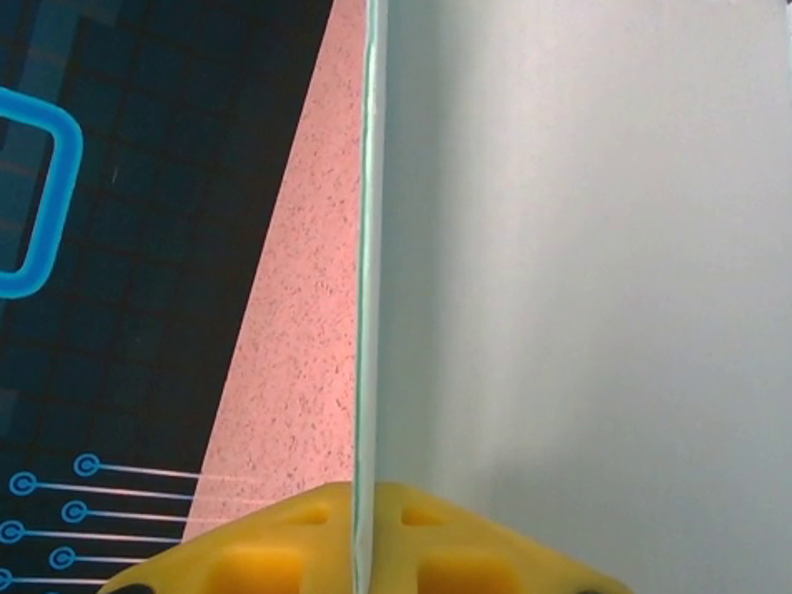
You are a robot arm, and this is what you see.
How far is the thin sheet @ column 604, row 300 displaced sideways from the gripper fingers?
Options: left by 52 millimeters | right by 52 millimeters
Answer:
right by 52 millimeters
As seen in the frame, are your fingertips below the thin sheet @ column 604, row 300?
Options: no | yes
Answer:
yes
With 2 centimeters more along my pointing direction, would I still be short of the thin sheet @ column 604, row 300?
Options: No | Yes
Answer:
Yes
